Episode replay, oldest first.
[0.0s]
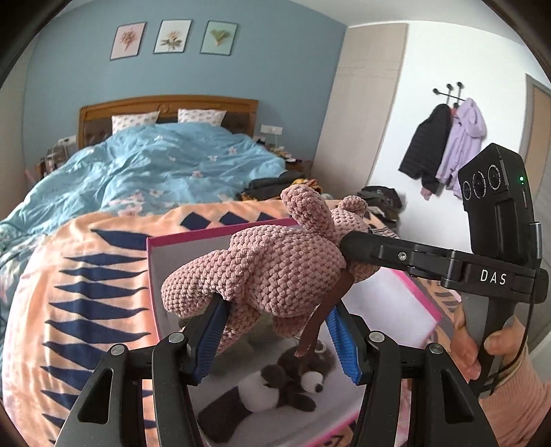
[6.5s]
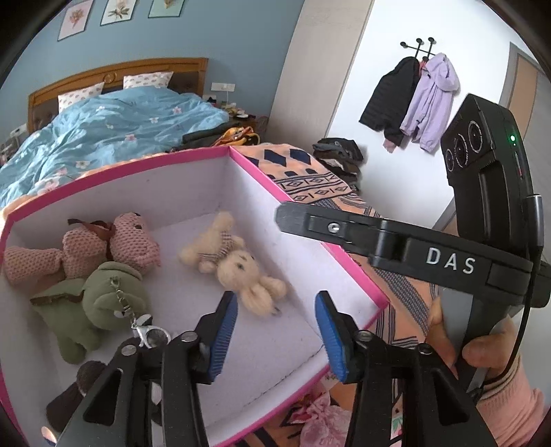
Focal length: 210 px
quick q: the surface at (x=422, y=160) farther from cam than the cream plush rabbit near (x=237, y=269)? Yes.
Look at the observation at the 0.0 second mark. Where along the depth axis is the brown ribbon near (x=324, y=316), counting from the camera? Approx. 10.3 cm.
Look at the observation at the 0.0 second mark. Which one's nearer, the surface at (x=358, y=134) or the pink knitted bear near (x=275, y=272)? The pink knitted bear near (x=275, y=272).
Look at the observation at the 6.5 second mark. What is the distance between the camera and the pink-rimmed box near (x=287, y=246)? Approx. 21.1 cm.
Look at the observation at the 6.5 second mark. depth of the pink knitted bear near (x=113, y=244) Approx. 16.1 cm.
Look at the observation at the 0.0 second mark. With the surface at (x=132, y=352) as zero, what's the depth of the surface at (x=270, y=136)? Approx. 197.9 cm.
